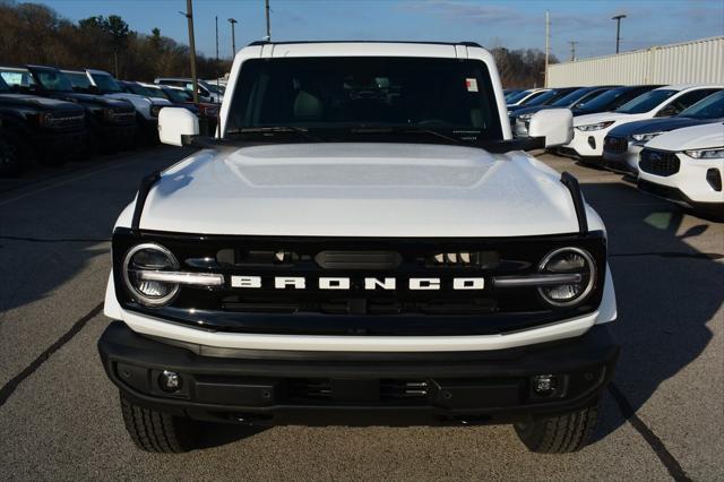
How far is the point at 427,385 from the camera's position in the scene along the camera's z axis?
95.5 inches

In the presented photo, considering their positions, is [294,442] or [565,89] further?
[565,89]

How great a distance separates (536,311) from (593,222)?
15.9 inches

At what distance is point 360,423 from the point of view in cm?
249

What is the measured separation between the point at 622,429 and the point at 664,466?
0.33 meters

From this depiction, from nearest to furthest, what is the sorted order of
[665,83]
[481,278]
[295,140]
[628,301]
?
[481,278] → [295,140] → [628,301] → [665,83]

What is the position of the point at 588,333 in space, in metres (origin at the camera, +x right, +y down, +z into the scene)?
(0.83, 0.34, 2.59)

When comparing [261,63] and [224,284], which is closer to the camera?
[224,284]

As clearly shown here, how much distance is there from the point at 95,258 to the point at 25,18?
62324 mm

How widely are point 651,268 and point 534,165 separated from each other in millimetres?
3380

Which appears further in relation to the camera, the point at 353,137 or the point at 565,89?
the point at 565,89

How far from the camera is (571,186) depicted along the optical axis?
271 cm

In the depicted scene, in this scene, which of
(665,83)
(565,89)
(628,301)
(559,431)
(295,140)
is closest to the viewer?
(559,431)

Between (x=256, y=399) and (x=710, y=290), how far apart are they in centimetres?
448

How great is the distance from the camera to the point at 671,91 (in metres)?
13.1

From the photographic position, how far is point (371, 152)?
3459 mm

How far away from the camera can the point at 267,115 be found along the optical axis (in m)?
4.00

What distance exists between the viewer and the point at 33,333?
466 cm

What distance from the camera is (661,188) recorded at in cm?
798

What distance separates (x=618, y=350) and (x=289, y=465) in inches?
57.8

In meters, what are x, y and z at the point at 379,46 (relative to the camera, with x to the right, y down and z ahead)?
(0.11, -1.17, 4.24)

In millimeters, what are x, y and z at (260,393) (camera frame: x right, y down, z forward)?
(-344, 517, 2393)

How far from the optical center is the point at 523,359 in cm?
246
